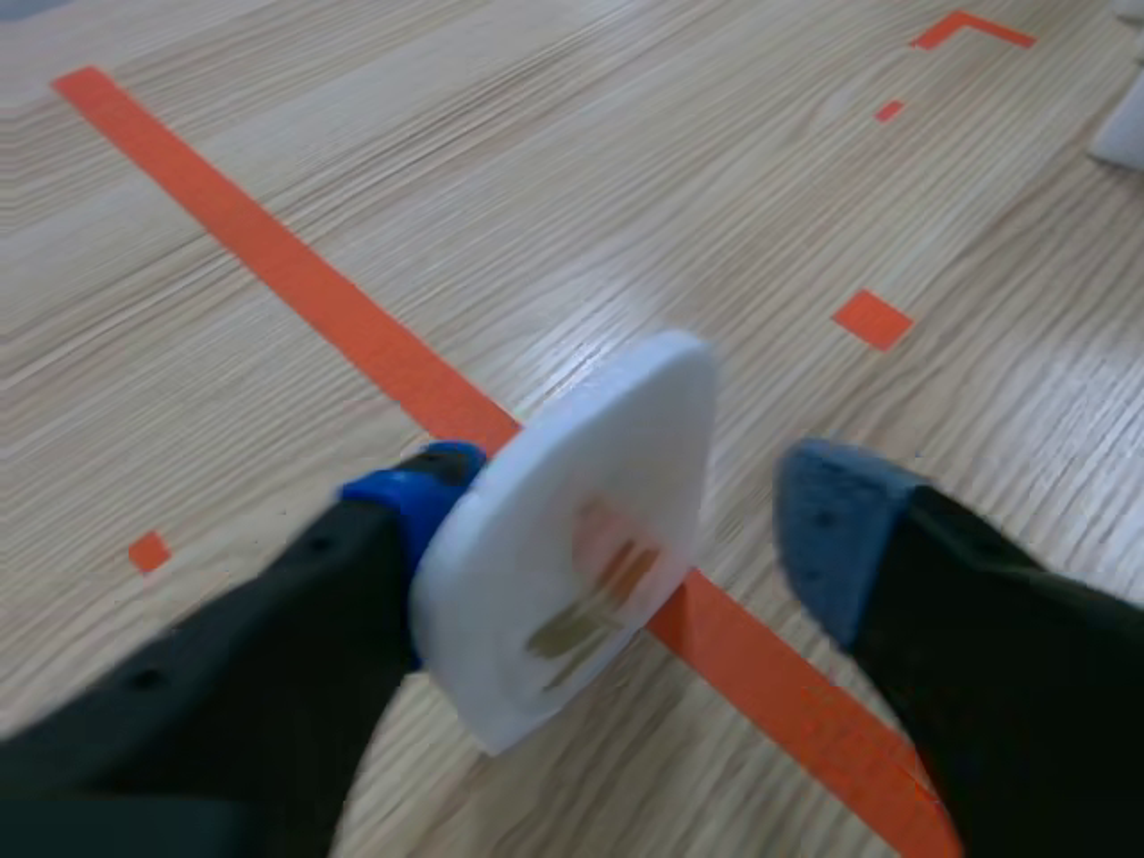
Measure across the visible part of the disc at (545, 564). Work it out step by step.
Actual size: about 6.2 cm
Endpoints: (434, 677), (713, 397)
Apparent size = sqrt((713 - 434)^2 + (677 - 397)^2) = 395 px
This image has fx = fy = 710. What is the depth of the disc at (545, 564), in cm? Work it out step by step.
Depth = focal length * actual size / apparent size = 710 * 6.2 / 395 = 11.1 cm
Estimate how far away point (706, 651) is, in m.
0.161
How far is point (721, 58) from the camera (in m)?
0.300
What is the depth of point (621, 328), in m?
0.216
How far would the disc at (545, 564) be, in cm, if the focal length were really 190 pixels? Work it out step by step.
Depth = focal length * actual size / apparent size = 190 * 6.2 / 395 = 3.0 cm
